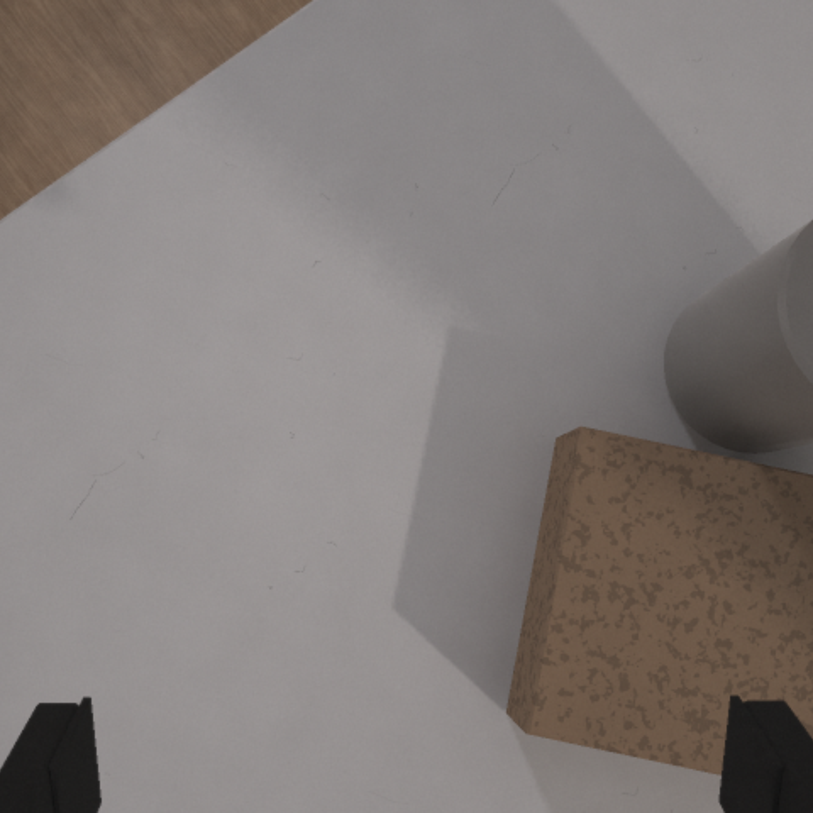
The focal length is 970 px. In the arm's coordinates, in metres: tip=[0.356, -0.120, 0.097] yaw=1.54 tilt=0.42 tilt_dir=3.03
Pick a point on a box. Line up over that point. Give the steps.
Box: pixel (691, 600)
Where the gripper would land: (377, 656)
Gap right in the picture ≈ 0.081 m
Gap up in the picture ≈ 0.018 m
Picture right, in the arm's axes = (cos(yaw), sin(yaw)) = (cos(1.54), sin(1.54)) = (0.031, 1.000)
Picture up, in the arm's axes = (-sin(yaw), cos(yaw)) = (-1.000, 0.031)
Move = gap right × picture right + gap up × picture up = 0.081 × (0.031, 1.000) + 0.018 × (-1.000, 0.031) = (-0.015, 0.082) m
New position = tip + move = (0.356, -0.120) + (-0.015, 0.082) = (0.341, -0.038) m
Length of the move = √((-0.015)² + 0.082²) = 0.083 m
Lined up before moving (within 0.02 m)? 0.083 ≥ 0.02, so no
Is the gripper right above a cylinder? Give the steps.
Cylinder: pixel (796, 337)
Where the gripper would land: (377, 656)
Gap right in the picture ≈ 0.092 m
Gap up in the picture ≈ 0.078 m
Picture right, in the arm's axes = (cos(yaw), sin(yaw)) = (cos(1.54), sin(1.54)) = (0.031, 1.000)
Picture up, in the arm's axes = (-sin(yaw), cos(yaw)) = (-1.000, 0.031)
Move = gap right × picture right + gap up × picture up = 0.092 × (0.031, 1.000) + 0.078 × (-1.000, 0.031) = (-0.075, 0.094) m
New position = tip + move = (0.356, -0.120) + (-0.075, 0.094) = (0.281, -0.026) m
Length of the move = √((-0.075)² + 0.094²) = 0.120 m
Lined up (within 0.02 m)? 0.120 ≥ 0.02, so no
